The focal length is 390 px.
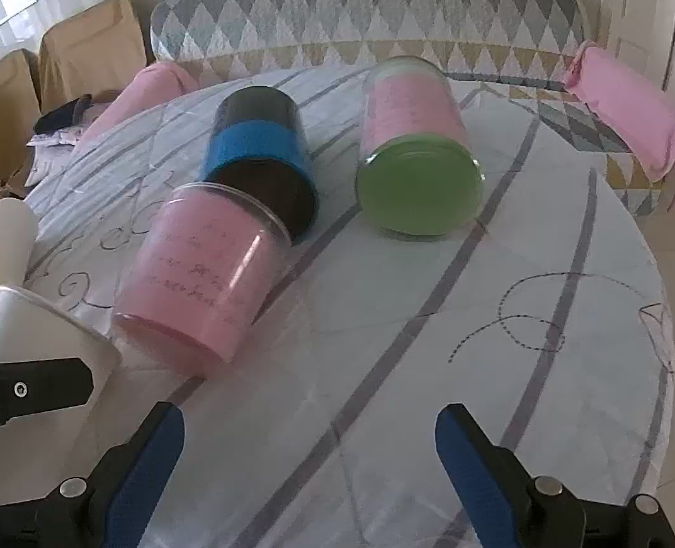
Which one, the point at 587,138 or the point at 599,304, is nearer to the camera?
the point at 599,304

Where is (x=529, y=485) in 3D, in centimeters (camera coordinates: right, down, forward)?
(4.4, 4.5, 6.9)

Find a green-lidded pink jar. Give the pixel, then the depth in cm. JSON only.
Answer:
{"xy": [416, 161], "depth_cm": 17.2}

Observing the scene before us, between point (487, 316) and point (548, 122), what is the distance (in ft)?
3.54

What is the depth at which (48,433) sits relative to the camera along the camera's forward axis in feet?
0.38

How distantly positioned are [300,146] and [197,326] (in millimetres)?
115

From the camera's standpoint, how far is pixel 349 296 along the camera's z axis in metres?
0.18

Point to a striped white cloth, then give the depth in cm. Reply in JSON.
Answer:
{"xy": [378, 380], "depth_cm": 15.3}

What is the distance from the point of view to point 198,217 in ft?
0.48

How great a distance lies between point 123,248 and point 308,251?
4.90 inches

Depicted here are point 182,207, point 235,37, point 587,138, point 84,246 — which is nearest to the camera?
point 182,207

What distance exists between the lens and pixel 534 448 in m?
0.12

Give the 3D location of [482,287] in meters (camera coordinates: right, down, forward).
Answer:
(0.071, 0.005, 0.181)

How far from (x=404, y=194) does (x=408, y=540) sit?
0.494 ft

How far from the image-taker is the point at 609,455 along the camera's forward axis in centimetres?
11.6

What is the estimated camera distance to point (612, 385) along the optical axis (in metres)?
0.14

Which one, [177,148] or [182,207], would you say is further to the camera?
[177,148]

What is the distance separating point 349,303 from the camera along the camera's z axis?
18.1 cm

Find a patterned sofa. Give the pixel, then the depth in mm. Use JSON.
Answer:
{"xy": [364, 16], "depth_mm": 1038}

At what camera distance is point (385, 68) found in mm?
234
